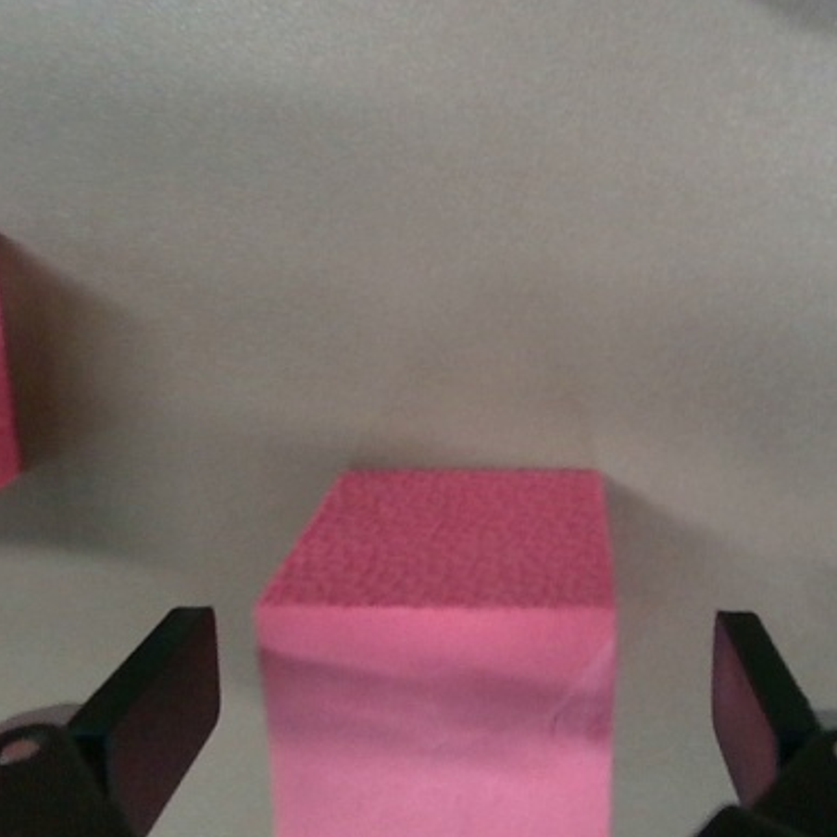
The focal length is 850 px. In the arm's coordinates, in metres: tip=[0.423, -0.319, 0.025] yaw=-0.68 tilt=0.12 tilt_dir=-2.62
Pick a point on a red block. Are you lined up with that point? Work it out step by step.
Red block: pixel (448, 616)
Where the gripper would land: (464, 658)
Offset right in the image ≈ 0.001 m
Offset up in the image ≈ 0.023 m
Image right, in the arm's axes = (cos(yaw), sin(yaw)) = (cos(-0.68), sin(-0.68)) = (0.778, -0.629)
Image up, in the arm's axes = (-sin(yaw), cos(yaw)) = (0.629, 0.778)
Move = offset right × image right + offset up × image up = 0.001 × (0.778, -0.629) + 0.023 × (0.629, 0.778) = (0.015, 0.017) m
New position = tip + move = (0.423, -0.319) + (0.015, 0.017) = (0.438, -0.302) m
Distance to move = √(0.015² + 0.017²) = 0.023 m
Lined up (within 0.02 m)? 0.023 ≥ 0.02, so no
